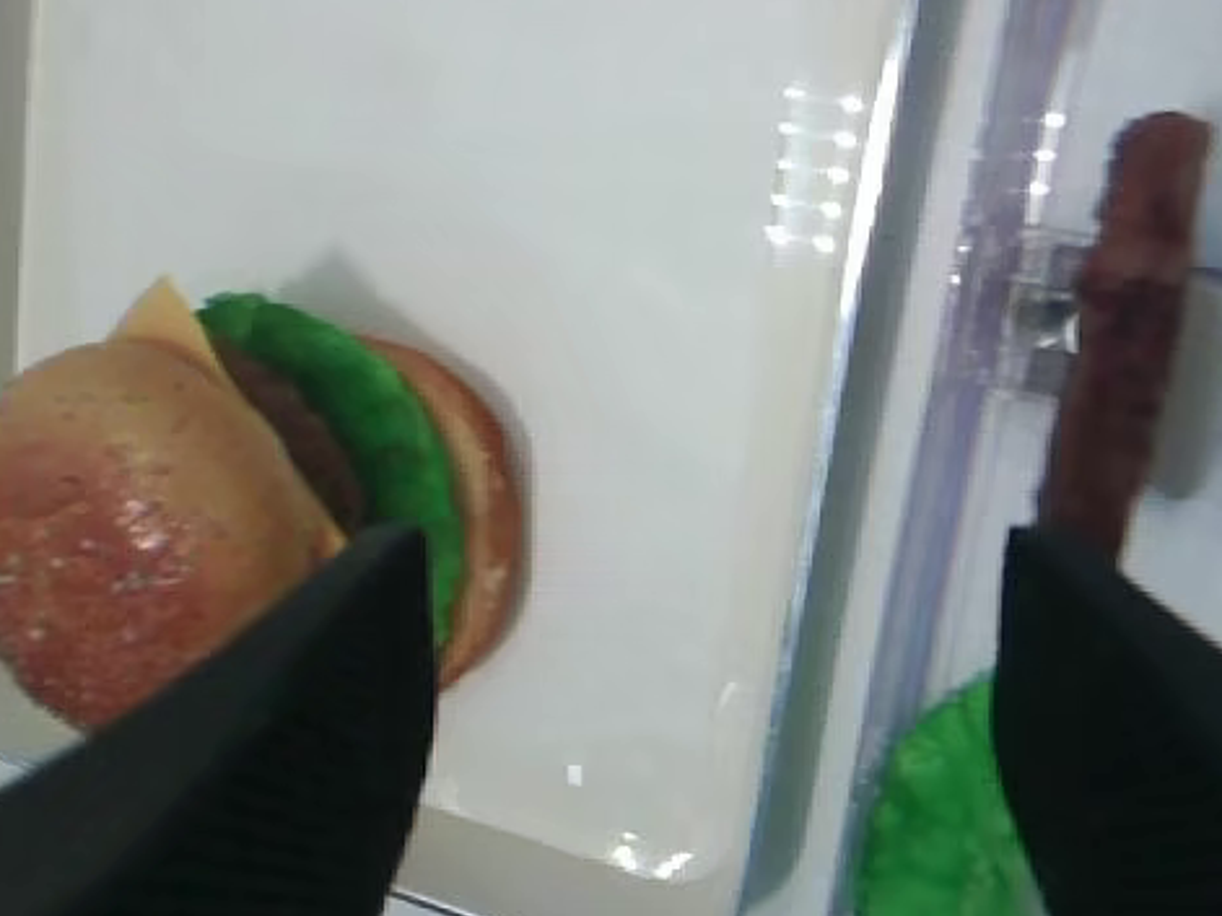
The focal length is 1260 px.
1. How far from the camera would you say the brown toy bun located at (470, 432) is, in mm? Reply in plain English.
The camera is 314 millimetres from the brown toy bun located at (470, 432).
